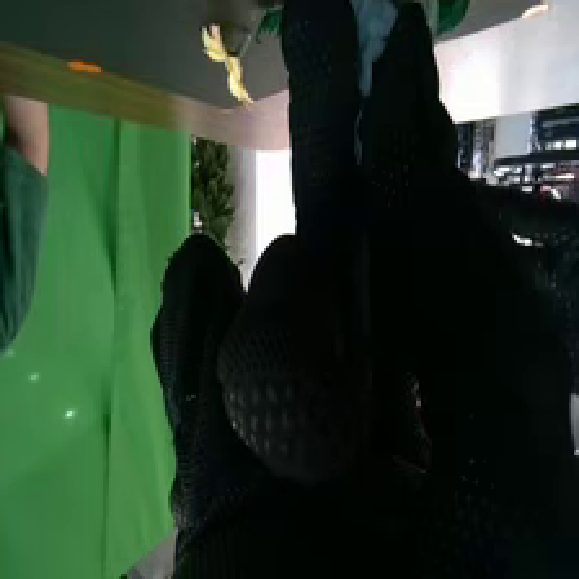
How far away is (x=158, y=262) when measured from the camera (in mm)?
1064
